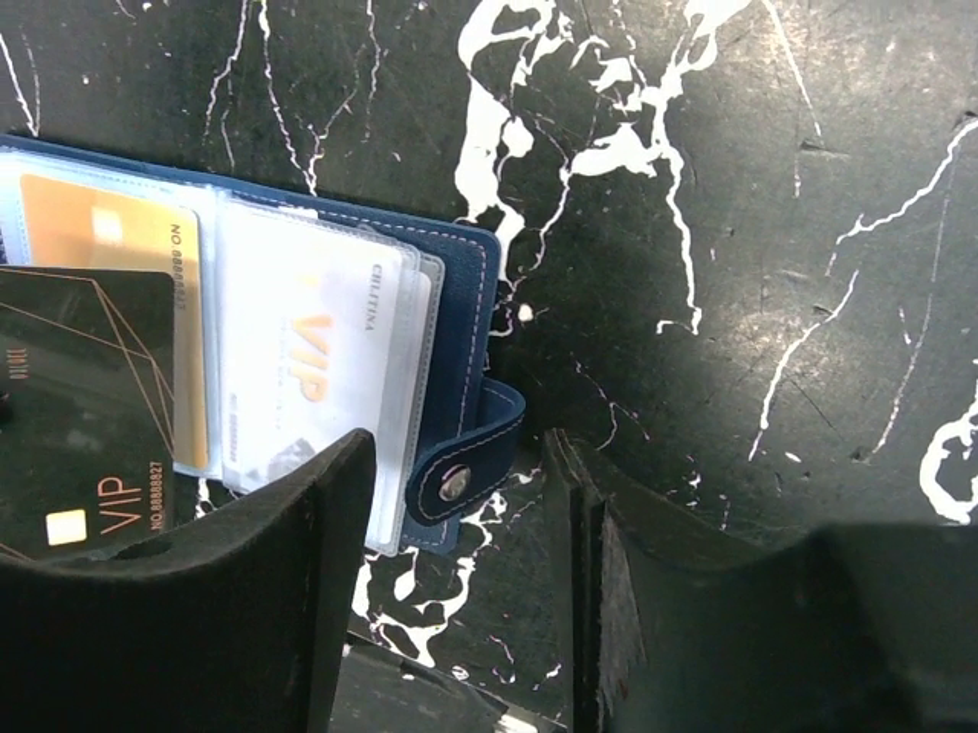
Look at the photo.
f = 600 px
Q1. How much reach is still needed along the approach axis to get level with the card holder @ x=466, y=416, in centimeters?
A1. 1.5

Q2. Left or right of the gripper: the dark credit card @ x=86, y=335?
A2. left

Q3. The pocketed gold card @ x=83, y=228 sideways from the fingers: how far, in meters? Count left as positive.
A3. 0.105

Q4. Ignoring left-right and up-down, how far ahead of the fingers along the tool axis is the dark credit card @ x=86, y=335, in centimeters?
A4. 1.7

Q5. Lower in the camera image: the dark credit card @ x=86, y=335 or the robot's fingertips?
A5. the robot's fingertips

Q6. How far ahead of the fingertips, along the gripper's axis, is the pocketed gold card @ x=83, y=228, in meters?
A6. 0.057

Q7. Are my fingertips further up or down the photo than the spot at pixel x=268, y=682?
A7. up

